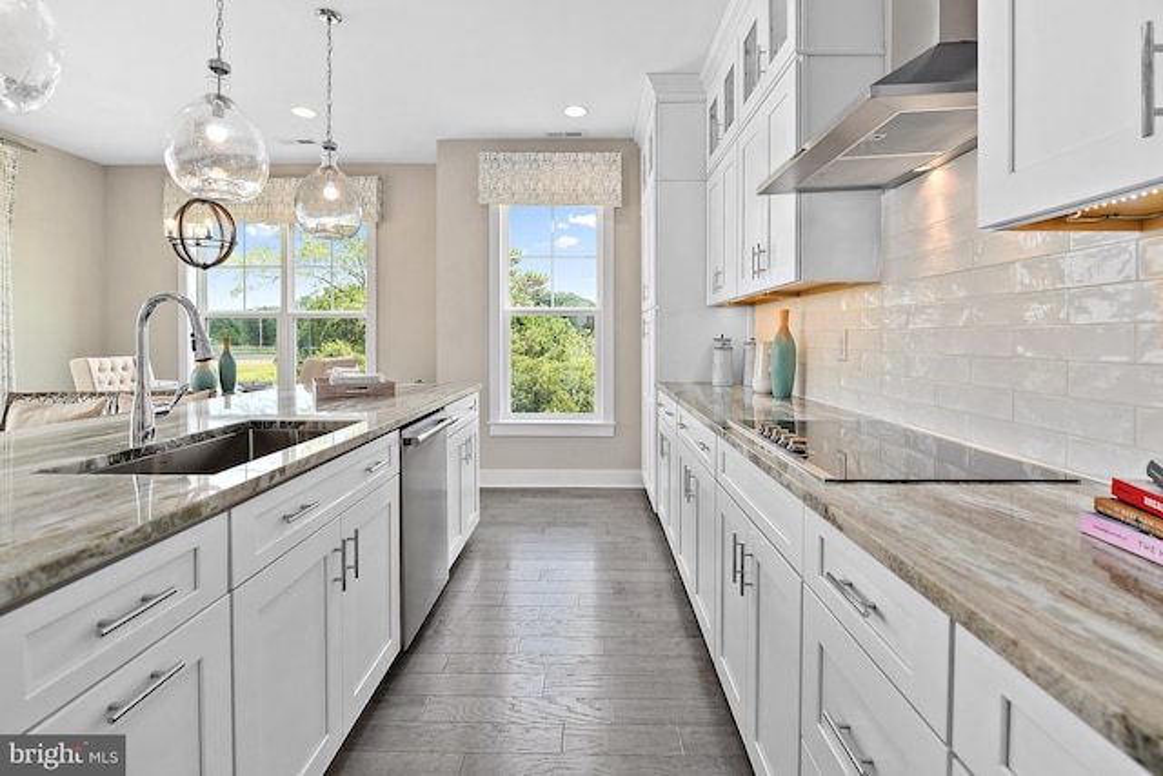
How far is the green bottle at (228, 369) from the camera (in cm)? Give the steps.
Edges: (228, 336), (228, 394)
Real span ≈ 30.0 cm
Apparent span = 394 − 336 = 58 px
Focal length ≈ 670 px
Distance from the camera = focal length × real span ÷ apparent span = 670 × 30.0 ÷ 58 = 346.6 cm
